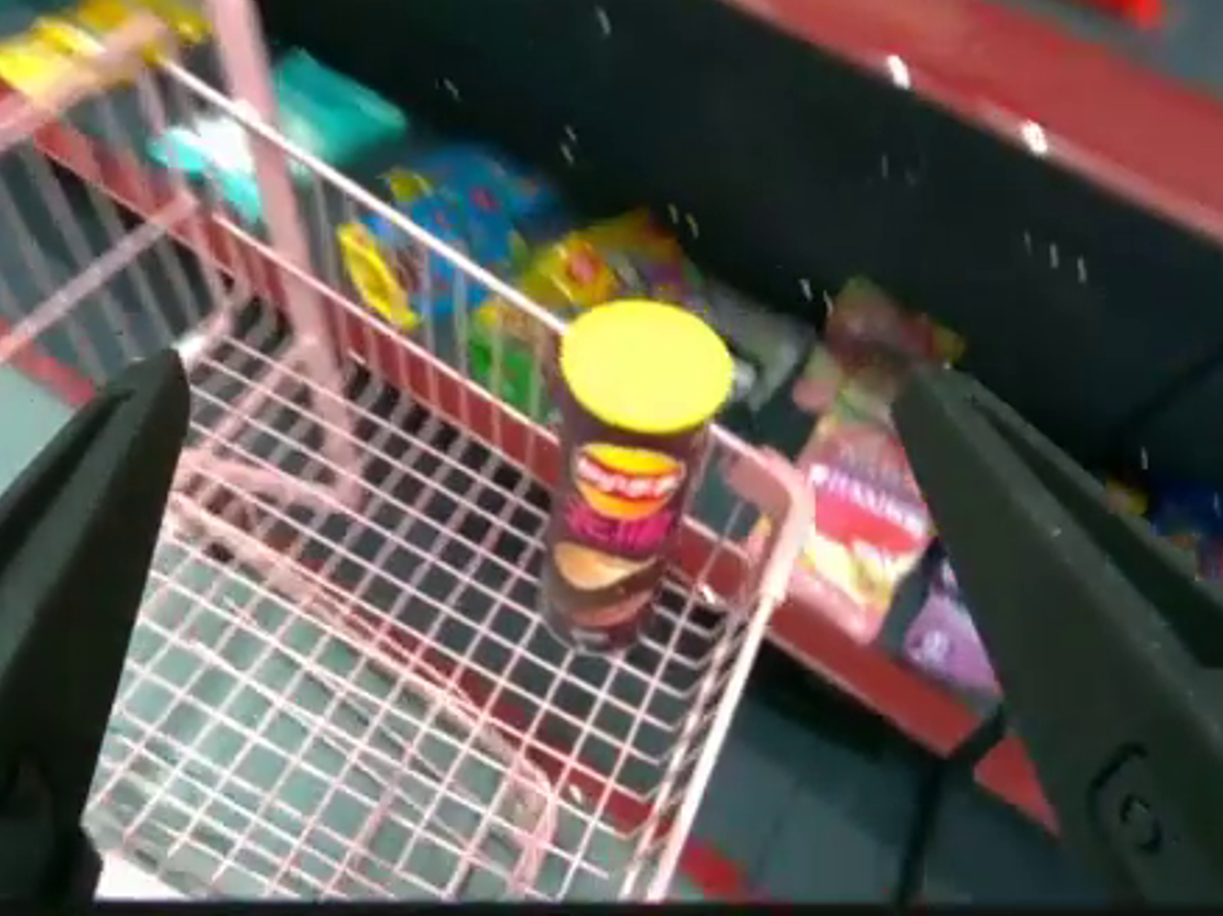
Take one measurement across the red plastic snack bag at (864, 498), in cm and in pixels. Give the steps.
Real span ~ 17.0 cm
Opposite edges: (855, 637), (870, 423)
Span in the image = sqrt((870 - 855)**2 + (637 - 423)**2) = 215 px
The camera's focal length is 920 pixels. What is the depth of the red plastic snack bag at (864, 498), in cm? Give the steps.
Distance = focal length * real span / span in the image = 920 * 17.0 / 215 = 72.7 cm
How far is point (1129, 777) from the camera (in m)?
0.085
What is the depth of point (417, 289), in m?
0.762
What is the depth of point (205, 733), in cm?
100.5
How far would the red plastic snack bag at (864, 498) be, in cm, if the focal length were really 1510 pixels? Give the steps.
Distance = focal length * real span / span in the image = 1510 * 17.0 / 215 = 119.4 cm
